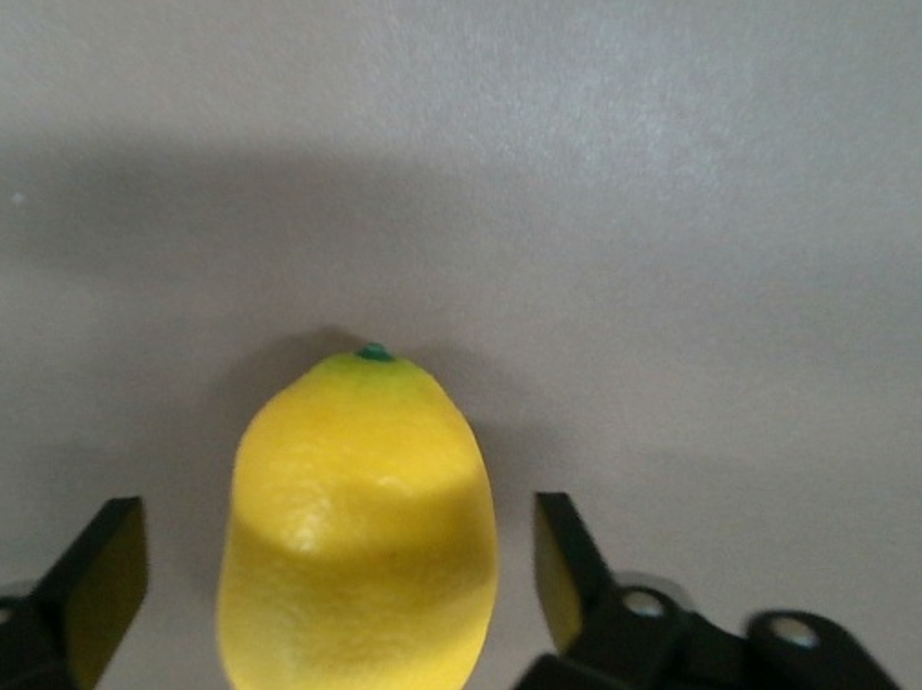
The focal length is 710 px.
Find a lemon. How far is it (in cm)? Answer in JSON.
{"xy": [358, 572], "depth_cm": 13.5}
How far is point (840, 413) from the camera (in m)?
0.20
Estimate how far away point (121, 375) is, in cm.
19.5
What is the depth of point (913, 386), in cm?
19.3
